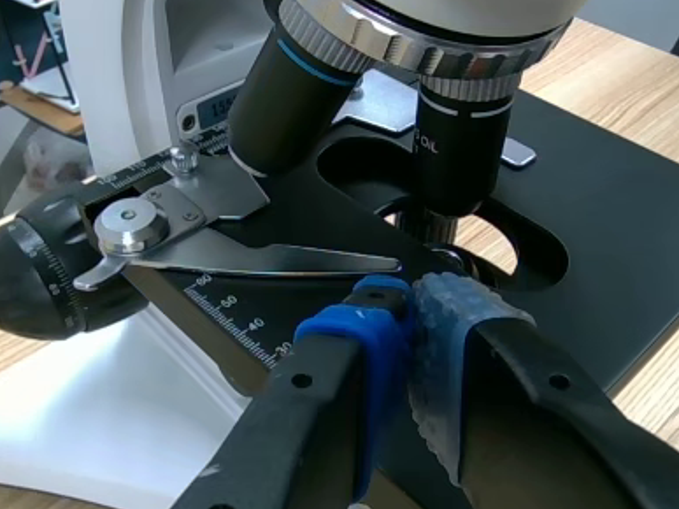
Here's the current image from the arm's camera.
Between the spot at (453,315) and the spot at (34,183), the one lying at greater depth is the spot at (34,183).
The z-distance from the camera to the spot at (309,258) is 17.0 cm.
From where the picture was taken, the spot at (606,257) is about 17.2 cm away.
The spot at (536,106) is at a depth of 22.6 cm.
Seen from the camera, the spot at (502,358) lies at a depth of 9.9 cm.
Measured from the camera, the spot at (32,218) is 24.0 cm away.
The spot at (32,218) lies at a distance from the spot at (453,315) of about 17.8 cm.
